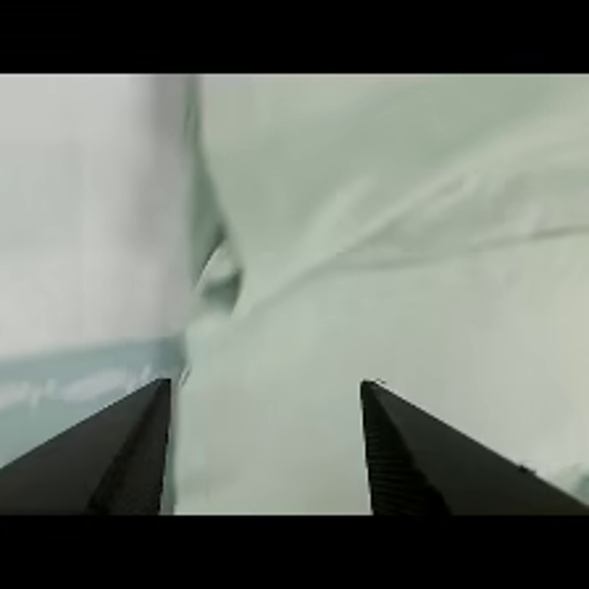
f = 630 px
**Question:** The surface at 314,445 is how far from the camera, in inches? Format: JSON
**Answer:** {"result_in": 12.6}

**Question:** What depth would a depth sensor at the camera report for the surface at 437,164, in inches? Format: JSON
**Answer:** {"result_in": 10.3}

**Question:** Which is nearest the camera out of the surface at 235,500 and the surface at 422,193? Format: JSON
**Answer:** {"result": "surface at 422,193"}

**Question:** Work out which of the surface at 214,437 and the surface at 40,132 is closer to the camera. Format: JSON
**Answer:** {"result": "surface at 40,132"}

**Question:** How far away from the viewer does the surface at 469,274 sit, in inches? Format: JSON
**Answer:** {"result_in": 12.1}

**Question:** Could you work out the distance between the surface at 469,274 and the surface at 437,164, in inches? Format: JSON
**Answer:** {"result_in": 2.7}

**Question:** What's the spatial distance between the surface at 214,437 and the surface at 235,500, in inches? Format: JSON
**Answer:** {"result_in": 1.9}

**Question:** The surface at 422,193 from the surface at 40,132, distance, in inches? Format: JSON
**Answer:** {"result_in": 6.0}

